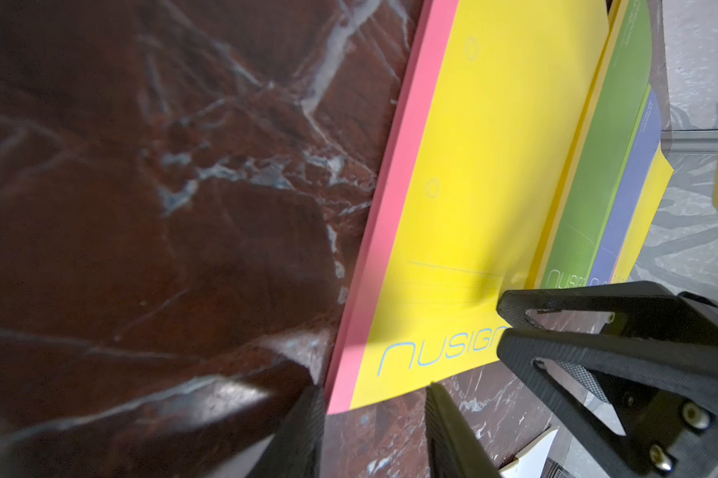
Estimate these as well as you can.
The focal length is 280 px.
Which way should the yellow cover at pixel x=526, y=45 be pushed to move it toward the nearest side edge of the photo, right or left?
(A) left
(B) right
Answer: (B) right
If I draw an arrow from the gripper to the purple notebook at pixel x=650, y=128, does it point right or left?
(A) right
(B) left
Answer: (A) right
